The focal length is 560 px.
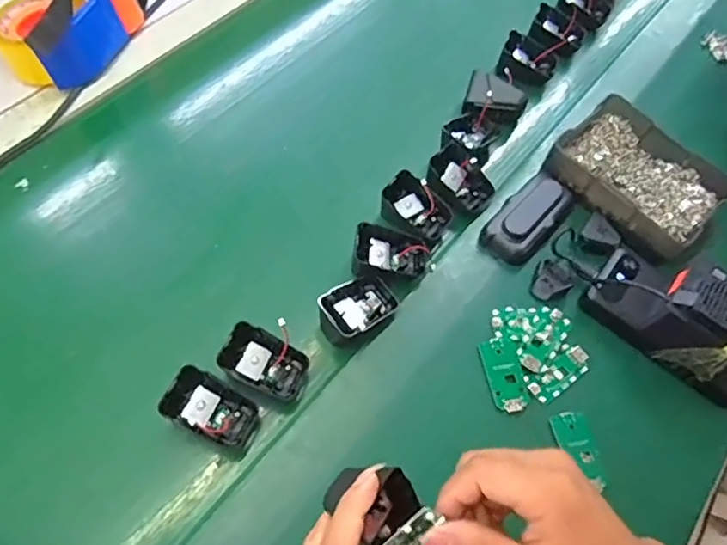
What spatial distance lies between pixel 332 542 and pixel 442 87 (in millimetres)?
515

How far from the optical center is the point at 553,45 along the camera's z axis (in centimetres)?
67.3

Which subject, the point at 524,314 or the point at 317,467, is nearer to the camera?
the point at 317,467

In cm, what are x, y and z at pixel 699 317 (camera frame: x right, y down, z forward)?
(26.7, 3.6, 44.7)

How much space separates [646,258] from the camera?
0.56m

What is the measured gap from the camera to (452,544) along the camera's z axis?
292 mm

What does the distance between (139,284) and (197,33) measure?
359 mm

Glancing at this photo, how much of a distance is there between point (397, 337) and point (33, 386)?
0.32 m

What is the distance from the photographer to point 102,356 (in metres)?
0.51

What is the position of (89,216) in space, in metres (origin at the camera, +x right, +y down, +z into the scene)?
(-0.269, -0.055, 0.552)

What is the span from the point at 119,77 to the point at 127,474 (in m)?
0.45

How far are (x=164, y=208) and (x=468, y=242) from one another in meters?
0.31

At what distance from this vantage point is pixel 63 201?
1.802ft

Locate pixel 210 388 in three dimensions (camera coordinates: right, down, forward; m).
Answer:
(-0.121, 0.092, 0.447)

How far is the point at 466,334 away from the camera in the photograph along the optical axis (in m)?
0.53

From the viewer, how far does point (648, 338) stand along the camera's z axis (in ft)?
1.61

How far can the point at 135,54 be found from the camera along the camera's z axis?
66.2cm

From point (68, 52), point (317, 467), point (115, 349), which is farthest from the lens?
point (68, 52)

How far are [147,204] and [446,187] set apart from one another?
30.2 centimetres

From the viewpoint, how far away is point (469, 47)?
65.4cm

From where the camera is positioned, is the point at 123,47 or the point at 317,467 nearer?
the point at 317,467

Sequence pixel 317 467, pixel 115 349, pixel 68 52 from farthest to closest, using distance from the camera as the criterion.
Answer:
pixel 68 52 → pixel 115 349 → pixel 317 467
